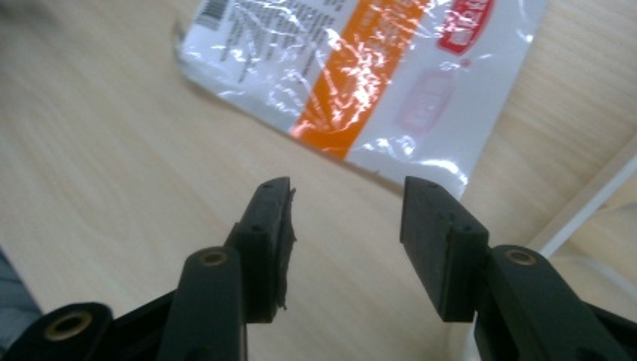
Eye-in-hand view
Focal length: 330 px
[request] Estimate the distance from the camera to the packet @ x=361, y=71.
[reply] ~19.6 centimetres.
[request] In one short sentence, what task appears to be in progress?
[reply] The gripper appears to be approaching a shiny plastic packet, possibly to pick it up.
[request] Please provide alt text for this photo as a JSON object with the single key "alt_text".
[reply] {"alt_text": "View past two black gripper fingers towards a shiny white and orange plastic packet on a light wooden surface."}
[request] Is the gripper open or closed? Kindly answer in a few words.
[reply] The gripper is open.
[request] how far point x=305, y=107 from the packet @ x=361, y=71
[reply] ~4.0 centimetres.
